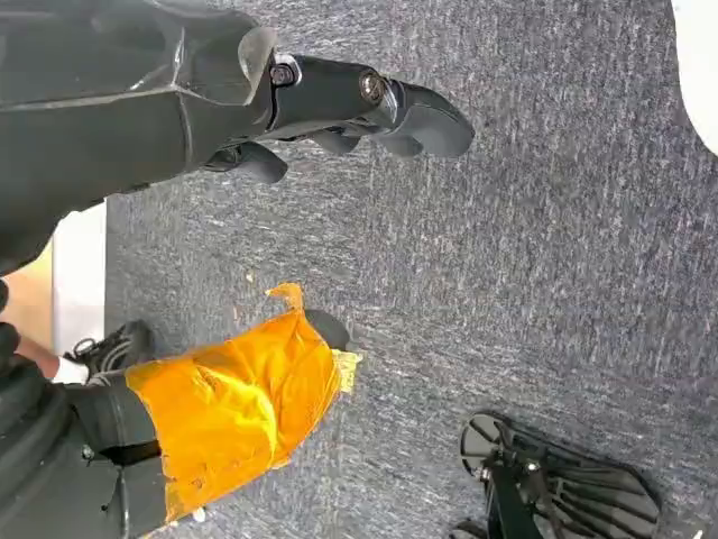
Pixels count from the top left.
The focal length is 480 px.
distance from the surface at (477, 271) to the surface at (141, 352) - 0.847 m
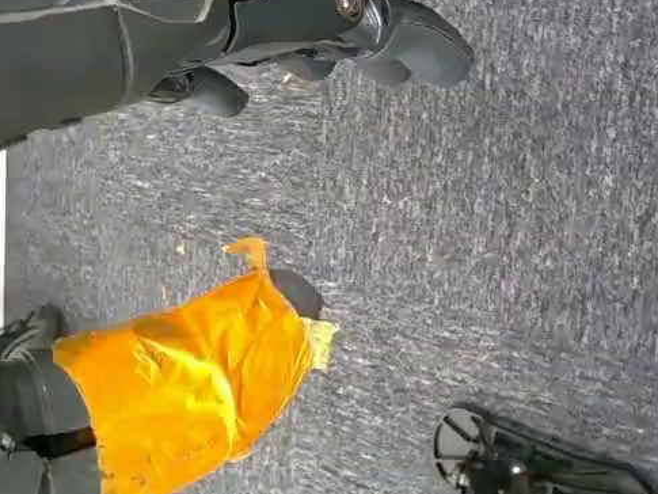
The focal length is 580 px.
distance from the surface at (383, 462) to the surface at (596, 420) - 0.274 m
